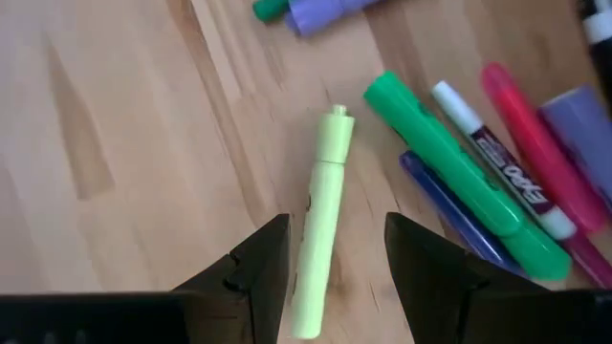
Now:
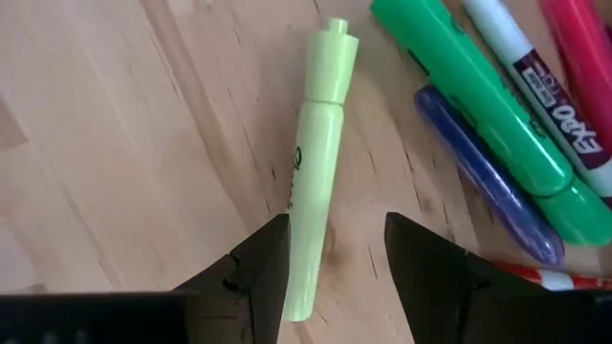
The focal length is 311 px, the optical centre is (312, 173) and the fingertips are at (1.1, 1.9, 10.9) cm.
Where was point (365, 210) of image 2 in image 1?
[366, 248]
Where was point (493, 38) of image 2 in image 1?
[456, 119]
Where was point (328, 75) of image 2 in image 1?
[332, 143]
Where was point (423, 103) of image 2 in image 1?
[406, 164]
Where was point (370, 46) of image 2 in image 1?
[366, 124]
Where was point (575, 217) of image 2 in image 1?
[533, 254]
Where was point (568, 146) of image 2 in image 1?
[521, 198]
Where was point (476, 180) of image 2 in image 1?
[452, 224]
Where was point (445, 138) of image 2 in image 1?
[425, 190]
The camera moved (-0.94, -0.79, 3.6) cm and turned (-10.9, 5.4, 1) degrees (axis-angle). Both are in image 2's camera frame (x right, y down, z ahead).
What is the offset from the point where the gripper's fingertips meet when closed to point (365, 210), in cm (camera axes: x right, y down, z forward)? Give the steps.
Match in image 1: (366, 248)
Lens distortion: small
Without the rotation = (366, 248) rotated by (10.9, -5.4, -1) degrees = (336, 186)
Disparity in x = 336 − 365 = -29 px
Pixels from centre = 336 − 312 = 24 px
Depth = (focal length × move right − pixels from centre × move ahead) / disparity = (311 × (-0.94) − 24 × 3.6) / (-29) = (-292.34 − 86.4) / (-29) = -378.74 / (-29) = 13.1 cm
Right of the camera = (x − centre x) × depth / focal length = (365 − 312) × 13.1 / 311 = 2.2 cm
Down from the camera = (y − centre y) × depth / focal length = (210 − 173) × 13.1 / 311 = 1.6 cm
From the fingertips = (right, down, depth) − fingertips = (2.2, 1.6, 13.1) − (1.1, 1.9, 10.9) = (1.1, -0.3, 2.2) cm
Between the fingers? no
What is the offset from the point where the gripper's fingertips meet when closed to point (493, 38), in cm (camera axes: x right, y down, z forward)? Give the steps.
Match in image 1: (456, 119)
Lens distortion: small
Without the rotation = (456, 119) rotated by (10.9, -5.4, -1) degrees = (427, 56)
Disparity in x = 427 − 493 = -66 px
Pixels from centre = 427 − 312 = 115 px
Depth = (focal length × move right − pixels from centre × move ahead) / disparity = (311 × (-0.94) − 115 × 3.6) / (-66) = (-292.34 − 414) / (-66) = -706.34 / (-66) = 10.7 cm
Right of the camera = (x − centre x) × depth / focal length = (493 − 312) × 10.7 / 311 = 6.2 cm
Down from the camera = (y − centre y) × depth / focal length = (38 − 173) × 10.7 / 311 = -4.6 cm
From the fingertips = (right, down, depth) − fingertips = (6.2, -4.6, 10.7) − (1.1, 1.9, 10.9) = (5.1, -6.5, -0.2) cm
Between the fingers? no
